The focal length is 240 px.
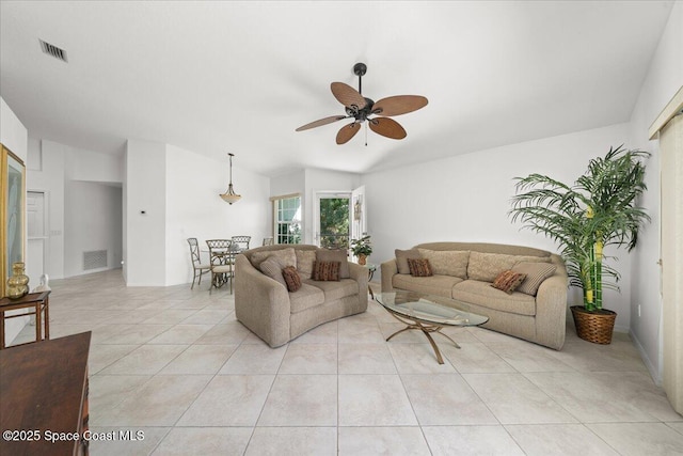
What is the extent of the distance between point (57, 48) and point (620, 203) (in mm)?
5727

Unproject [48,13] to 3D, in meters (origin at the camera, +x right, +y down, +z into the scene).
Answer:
(-2.41, -1.77, 1.99)

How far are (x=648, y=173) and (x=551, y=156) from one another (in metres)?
1.10

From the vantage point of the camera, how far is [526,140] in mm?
3422

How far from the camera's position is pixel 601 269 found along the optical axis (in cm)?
256

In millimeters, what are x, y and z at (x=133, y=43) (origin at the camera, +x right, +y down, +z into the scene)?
(-1897, -1688, 2205)

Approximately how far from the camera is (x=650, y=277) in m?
2.17

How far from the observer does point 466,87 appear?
246 centimetres

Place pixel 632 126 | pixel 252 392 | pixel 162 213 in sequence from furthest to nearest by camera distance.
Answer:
pixel 162 213, pixel 632 126, pixel 252 392

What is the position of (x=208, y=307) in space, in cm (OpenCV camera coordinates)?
(-193, 115, 350)

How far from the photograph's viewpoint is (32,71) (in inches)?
108

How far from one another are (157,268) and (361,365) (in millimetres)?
4599

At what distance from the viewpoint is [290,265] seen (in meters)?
3.01

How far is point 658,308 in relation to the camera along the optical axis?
1979mm

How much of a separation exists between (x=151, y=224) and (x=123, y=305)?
1789 mm

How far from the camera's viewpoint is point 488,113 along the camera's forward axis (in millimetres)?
2898

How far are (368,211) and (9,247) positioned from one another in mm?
5064

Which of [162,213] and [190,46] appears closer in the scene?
[190,46]

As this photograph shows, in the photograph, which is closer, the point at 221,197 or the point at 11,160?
the point at 11,160

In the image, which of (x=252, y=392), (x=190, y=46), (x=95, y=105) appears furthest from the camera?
(x=95, y=105)

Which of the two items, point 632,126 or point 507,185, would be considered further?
point 507,185

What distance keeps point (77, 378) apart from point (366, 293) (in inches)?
109

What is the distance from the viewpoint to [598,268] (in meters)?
2.51
